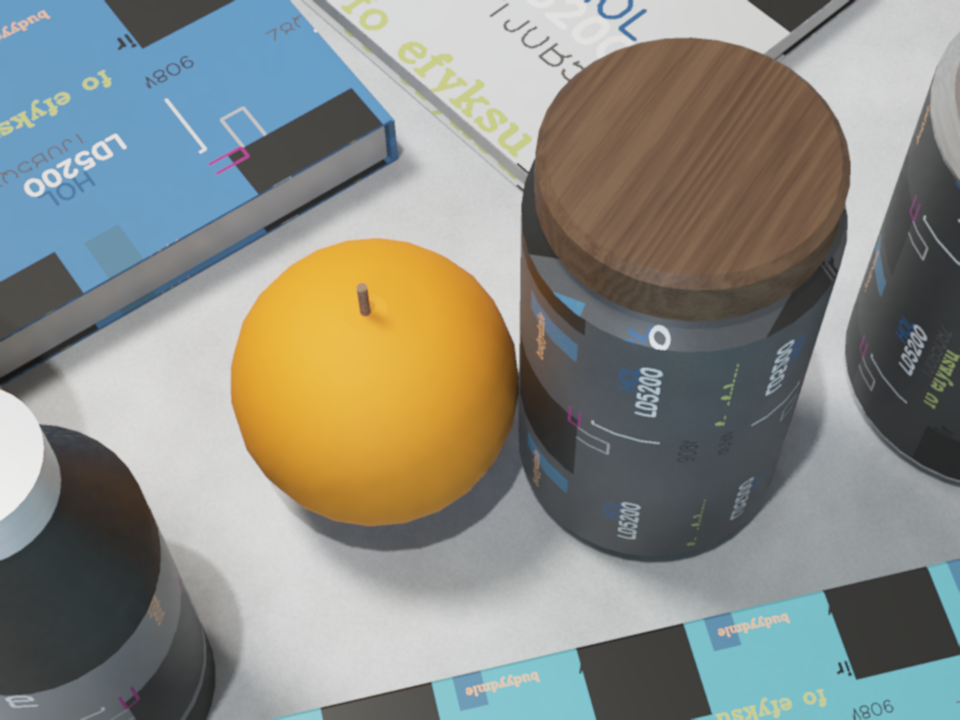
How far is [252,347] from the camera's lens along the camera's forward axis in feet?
1.238

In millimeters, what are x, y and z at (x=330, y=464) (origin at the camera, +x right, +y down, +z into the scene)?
(-34, 24, 369)

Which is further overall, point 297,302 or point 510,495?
point 510,495

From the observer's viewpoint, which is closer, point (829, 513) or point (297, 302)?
point (297, 302)

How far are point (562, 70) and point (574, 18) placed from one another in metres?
0.020

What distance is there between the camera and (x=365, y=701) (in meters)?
0.331

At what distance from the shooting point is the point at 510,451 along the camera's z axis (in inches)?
16.65

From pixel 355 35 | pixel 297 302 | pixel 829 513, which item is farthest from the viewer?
pixel 355 35

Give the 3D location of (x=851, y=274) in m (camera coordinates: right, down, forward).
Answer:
(0.102, -0.024, 0.449)

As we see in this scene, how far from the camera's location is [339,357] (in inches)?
14.37

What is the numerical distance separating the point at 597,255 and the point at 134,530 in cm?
10.4

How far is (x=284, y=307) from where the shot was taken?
0.375 meters

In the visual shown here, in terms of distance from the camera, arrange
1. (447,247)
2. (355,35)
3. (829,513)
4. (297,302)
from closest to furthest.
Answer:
(297,302) → (829,513) → (447,247) → (355,35)

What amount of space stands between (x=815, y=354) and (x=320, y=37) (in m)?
0.167

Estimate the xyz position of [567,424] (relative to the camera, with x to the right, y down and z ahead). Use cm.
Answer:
(1.9, 1.4, 36.0)

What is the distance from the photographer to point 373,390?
363 mm

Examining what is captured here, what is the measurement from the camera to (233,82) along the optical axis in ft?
1.514

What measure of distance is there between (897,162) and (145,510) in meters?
0.251

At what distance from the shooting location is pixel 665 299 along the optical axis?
305mm

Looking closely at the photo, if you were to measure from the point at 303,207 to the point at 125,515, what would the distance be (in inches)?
6.45

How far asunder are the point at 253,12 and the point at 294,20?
13 millimetres

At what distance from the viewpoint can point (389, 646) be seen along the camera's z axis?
1.302 ft

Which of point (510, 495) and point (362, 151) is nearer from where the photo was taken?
point (510, 495)
